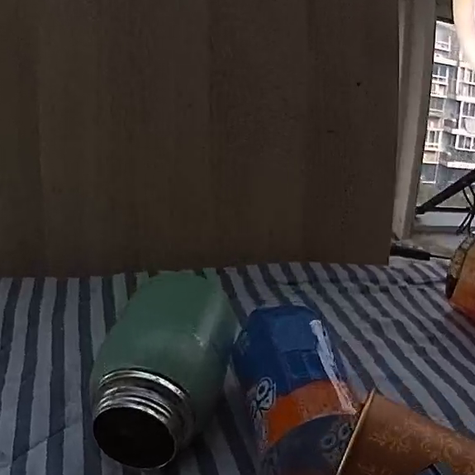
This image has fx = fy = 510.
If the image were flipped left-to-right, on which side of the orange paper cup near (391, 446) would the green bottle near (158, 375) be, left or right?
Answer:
Right
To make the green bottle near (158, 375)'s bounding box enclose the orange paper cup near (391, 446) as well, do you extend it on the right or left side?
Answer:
Right
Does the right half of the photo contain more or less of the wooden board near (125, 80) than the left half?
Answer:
Less
